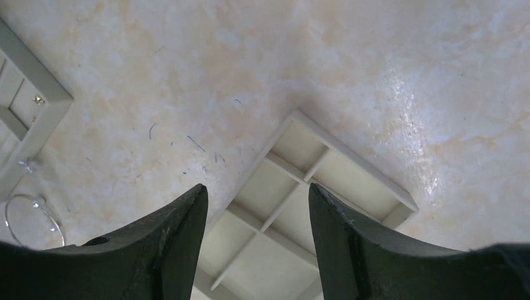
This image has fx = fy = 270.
Q: Identify the one nearer the gripper fingertips: the ridged tray at 44,75 or the split tray at 350,156. Answer in a sentence.
A: Closest is the split tray.
